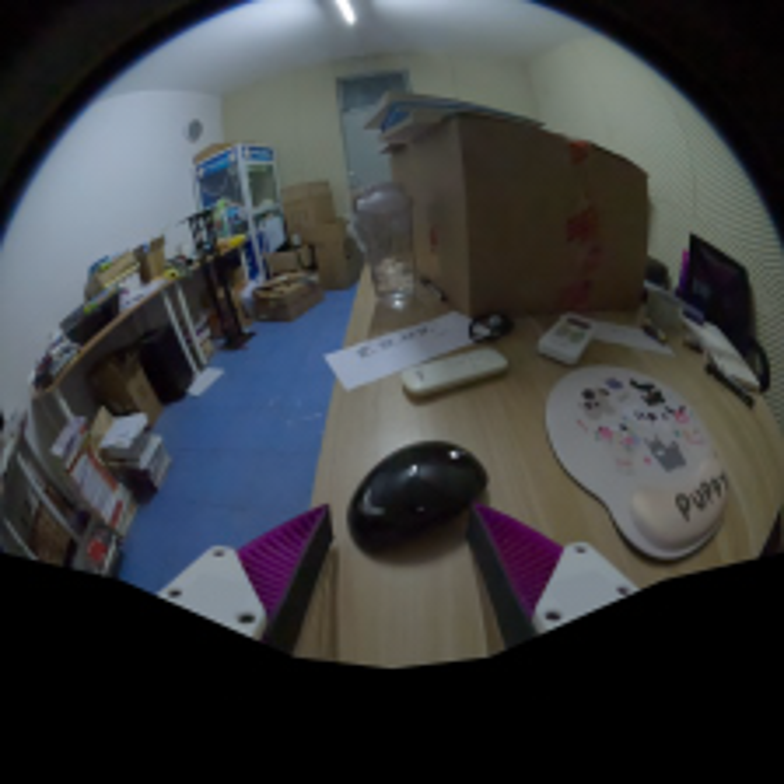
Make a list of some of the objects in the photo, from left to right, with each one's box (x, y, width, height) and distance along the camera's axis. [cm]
large brown cardboard box: [140, 238, 24, 46]; 153.7 cm
large brown cardboard box: [256, 280, 66, 42]; 242.9 cm
large brown cardboard box: [266, 245, 46, 31]; 273.7 cm
large brown cardboard box: [280, 182, 56, 60]; 259.9 cm
large brown cardboard box: [308, 220, 56, 70]; 280.1 cm
white paper sheet: [326, 312, 146, 80]; 37.8 cm
black computer mouse: [346, 441, 140, 109]; 19.3 cm
clear plastic pitcher: [354, 182, 62, 126]; 41.9 cm
large brown cardboard box: [392, 112, 256, 203]; 34.8 cm
white remote control: [402, 346, 106, 50]; 31.8 cm
white electronic device: [539, 315, 56, 49]; 35.3 cm
white paper sheet: [588, 318, 84, 39]; 38.9 cm

